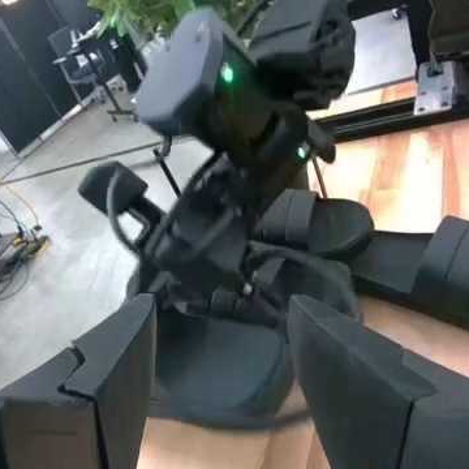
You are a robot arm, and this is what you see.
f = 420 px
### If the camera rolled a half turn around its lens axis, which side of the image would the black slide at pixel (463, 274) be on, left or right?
left

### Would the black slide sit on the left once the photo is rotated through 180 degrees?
yes

